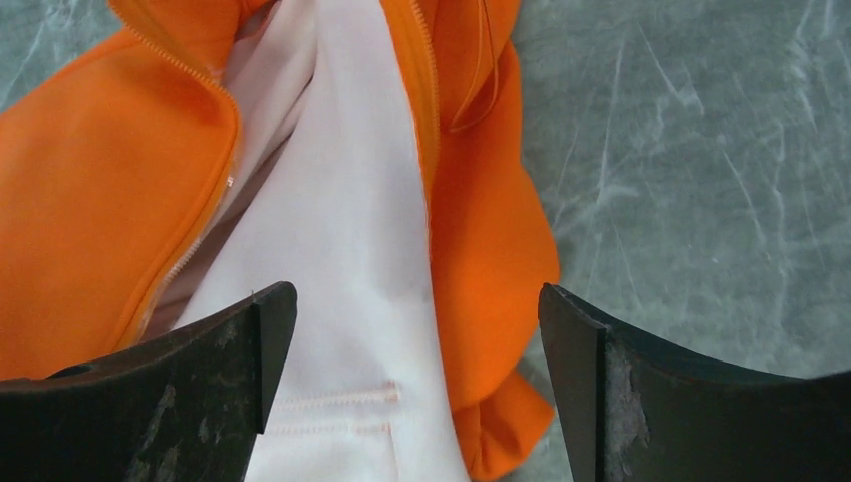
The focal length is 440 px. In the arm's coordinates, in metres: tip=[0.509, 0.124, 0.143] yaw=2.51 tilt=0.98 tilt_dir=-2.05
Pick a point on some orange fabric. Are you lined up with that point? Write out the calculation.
Orange fabric: pixel (113, 180)
Where the gripper would land if lowered straight down: (454, 288)
Error right in the image ~ -0.192 m
Error up in the image ~ 0.059 m
Image right, in the arm's axes = (cos(yaw), sin(yaw)) = (cos(2.51), sin(2.51)) = (-0.807, 0.590)
Image up, in the arm's axes = (-sin(yaw), cos(yaw)) = (-0.590, -0.807)
Move = error right * image right + error up * image up = -0.192 * (-0.807, 0.590) + 0.059 * (-0.590, -0.807) = (0.120, -0.161) m
Goal = tip + move = (0.509, 0.124) + (0.120, -0.161) = (0.629, -0.037) m
Length of the move = sqrt(0.120**2 + (-0.161)**2) = 0.201 m
Lined up (within 0.02 m)? 0.201 >= 0.02, so no
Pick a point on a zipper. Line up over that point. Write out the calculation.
Zipper: pixel (202, 77)
Where the gripper would land if lowered straight down: (454, 288)
Error right in the image ~ -0.133 m
Error up in the image ~ 0.112 m
Image right, in the arm's axes = (cos(yaw), sin(yaw)) = (cos(2.51), sin(2.51)) = (-0.807, 0.590)
Image up, in the arm's axes = (-sin(yaw), cos(yaw)) = (-0.590, -0.807)
Move = error right * image right + error up * image up = -0.133 * (-0.807, 0.590) + 0.112 * (-0.590, -0.807) = (0.041, -0.169) m
Goal = tip + move = (0.509, 0.124) + (0.041, -0.169) = (0.550, -0.045) m
Length of the move = sqrt(0.041**2 + (-0.169)**2) = 0.174 m
Lined up before the move (within 0.02 m)? 0.174 >= 0.02, so no
